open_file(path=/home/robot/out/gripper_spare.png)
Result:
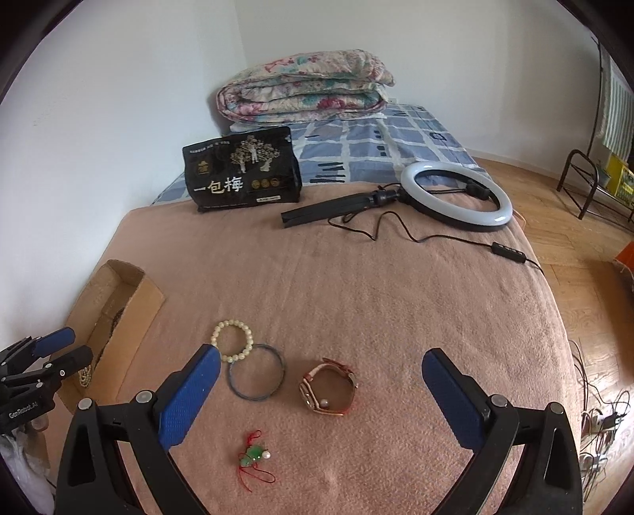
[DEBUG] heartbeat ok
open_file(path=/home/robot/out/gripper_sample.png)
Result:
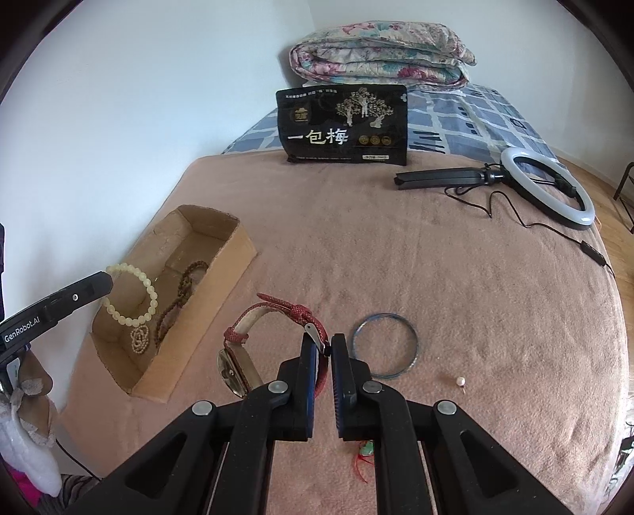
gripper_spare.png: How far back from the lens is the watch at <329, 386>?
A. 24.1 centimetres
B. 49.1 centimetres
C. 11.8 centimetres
A
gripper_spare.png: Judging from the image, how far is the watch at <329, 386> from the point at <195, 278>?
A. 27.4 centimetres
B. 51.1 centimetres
A
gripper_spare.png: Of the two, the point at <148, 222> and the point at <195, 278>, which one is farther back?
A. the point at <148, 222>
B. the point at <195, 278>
A
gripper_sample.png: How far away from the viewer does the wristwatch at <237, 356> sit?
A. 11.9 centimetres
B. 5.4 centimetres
A
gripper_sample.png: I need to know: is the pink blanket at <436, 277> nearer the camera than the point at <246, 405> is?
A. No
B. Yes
A
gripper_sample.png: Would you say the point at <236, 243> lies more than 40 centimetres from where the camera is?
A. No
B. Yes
A
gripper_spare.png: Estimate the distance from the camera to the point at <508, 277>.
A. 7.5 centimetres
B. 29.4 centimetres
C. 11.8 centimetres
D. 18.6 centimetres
B
